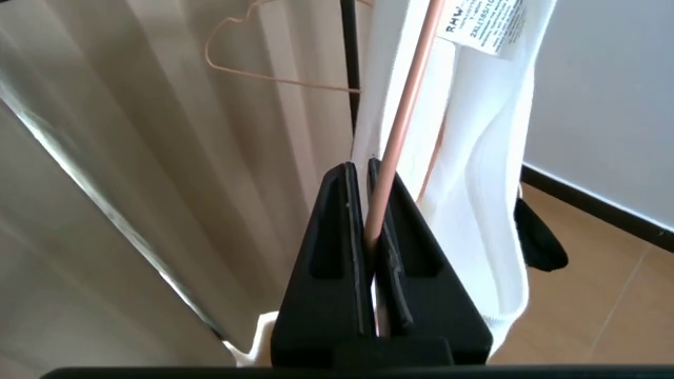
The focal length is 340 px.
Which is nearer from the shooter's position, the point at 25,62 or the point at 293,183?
the point at 25,62

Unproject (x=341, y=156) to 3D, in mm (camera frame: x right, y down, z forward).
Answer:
(24, -86, 994)

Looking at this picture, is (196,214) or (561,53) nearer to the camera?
(196,214)

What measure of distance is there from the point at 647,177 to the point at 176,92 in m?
1.47

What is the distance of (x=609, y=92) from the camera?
43.86 inches

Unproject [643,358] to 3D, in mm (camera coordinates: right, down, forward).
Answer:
(929, 519, 1006)

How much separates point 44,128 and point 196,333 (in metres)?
0.66

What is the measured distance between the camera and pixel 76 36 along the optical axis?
0.47 meters

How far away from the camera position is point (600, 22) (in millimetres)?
1045

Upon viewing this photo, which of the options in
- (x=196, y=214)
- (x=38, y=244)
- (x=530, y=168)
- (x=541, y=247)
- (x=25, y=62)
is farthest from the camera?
(x=530, y=168)

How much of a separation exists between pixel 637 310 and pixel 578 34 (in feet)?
3.01

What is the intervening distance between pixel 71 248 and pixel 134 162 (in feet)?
0.61

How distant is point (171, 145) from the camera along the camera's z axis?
642 mm

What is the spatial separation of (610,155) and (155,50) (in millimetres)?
1439

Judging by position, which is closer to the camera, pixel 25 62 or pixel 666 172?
pixel 25 62

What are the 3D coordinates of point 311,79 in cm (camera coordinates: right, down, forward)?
(-5.0, -24.1, 77.5)

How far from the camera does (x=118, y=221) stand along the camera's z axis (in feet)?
2.08

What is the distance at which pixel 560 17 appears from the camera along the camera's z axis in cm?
110.9

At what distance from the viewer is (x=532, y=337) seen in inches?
42.74

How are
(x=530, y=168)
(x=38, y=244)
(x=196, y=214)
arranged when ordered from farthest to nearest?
(x=530, y=168)
(x=196, y=214)
(x=38, y=244)

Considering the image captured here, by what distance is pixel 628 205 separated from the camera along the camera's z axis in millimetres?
1252

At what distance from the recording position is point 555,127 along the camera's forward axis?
1298 millimetres

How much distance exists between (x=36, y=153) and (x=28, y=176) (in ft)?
0.12
